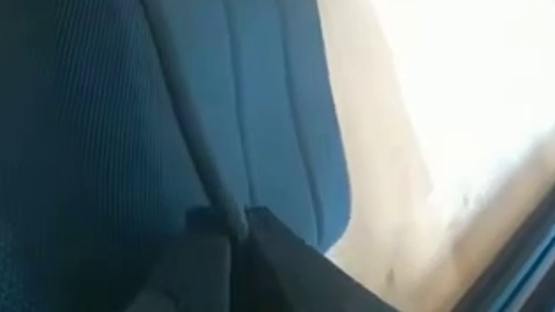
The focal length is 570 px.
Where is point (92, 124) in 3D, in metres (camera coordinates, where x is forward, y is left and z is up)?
(0.102, 0.034, 0.006)

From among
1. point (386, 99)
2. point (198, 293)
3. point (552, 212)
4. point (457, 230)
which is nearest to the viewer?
point (198, 293)

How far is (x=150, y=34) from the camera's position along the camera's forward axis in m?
0.106

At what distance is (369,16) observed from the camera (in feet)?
1.087

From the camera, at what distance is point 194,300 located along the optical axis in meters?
0.069

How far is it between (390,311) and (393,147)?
0.942ft

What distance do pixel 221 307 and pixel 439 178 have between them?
0.333 metres

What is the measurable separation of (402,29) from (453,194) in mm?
116

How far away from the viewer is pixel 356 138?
0.328 m

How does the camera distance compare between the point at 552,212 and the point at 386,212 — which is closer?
the point at 386,212

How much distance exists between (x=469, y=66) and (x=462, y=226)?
0.350 feet

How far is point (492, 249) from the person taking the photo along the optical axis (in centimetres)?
43.2

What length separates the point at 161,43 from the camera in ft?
0.350

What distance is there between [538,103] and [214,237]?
0.434 m

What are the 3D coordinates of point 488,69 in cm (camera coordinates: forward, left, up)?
(41.8, -14.3, 6.0)

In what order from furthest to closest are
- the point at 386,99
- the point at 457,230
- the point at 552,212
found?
1. the point at 552,212
2. the point at 457,230
3. the point at 386,99

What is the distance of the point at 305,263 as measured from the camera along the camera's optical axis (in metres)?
0.082

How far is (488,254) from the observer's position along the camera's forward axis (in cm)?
42.9

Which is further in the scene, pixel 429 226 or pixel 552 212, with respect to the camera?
pixel 552 212

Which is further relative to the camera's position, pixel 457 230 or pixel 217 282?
pixel 457 230

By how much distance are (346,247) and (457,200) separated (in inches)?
4.31

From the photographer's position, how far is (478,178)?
41.6 cm

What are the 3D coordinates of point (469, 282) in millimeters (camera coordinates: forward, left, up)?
(415, -128, -86)
